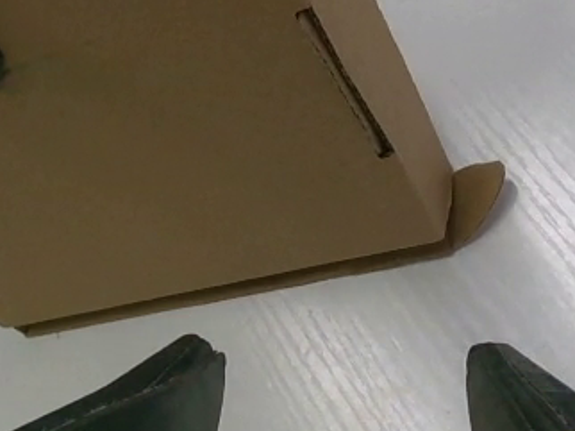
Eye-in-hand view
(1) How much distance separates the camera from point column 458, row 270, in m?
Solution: Somewhere near 0.23m.
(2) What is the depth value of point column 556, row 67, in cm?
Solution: Around 23cm.
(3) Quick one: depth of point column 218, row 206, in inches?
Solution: Depth: 9in.
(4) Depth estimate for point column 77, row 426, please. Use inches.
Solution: The camera is 4in from point column 77, row 426.
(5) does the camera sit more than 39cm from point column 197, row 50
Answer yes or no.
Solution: No.
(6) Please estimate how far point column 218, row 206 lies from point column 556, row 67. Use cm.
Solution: It comes to 12cm.
